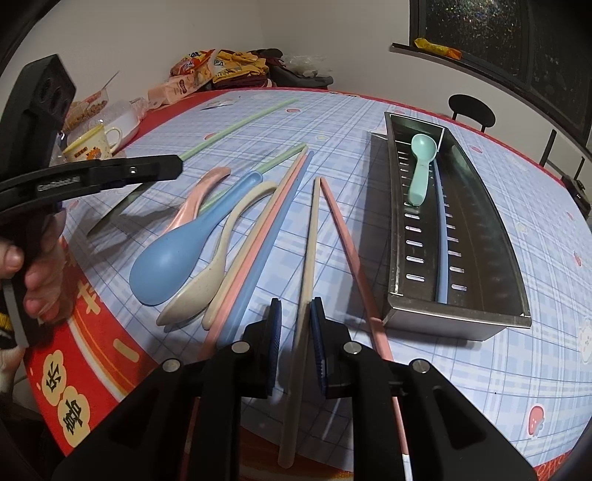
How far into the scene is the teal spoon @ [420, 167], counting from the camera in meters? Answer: 0.196 metres.
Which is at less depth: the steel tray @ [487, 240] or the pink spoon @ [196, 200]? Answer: The steel tray.
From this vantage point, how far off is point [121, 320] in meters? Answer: 0.127 metres.
